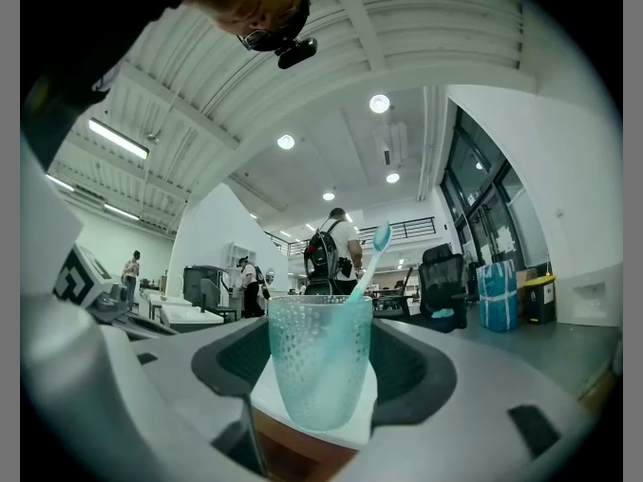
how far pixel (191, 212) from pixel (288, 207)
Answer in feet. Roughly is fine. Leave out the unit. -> 19
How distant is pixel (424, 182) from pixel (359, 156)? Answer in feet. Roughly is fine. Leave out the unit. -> 9
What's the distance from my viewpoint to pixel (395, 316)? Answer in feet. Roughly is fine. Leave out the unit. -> 4
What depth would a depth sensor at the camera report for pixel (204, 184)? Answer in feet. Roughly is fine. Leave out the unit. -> 6
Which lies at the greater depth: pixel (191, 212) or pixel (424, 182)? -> pixel (424, 182)
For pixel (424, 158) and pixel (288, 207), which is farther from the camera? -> pixel (288, 207)
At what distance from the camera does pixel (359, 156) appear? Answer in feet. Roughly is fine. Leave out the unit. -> 16
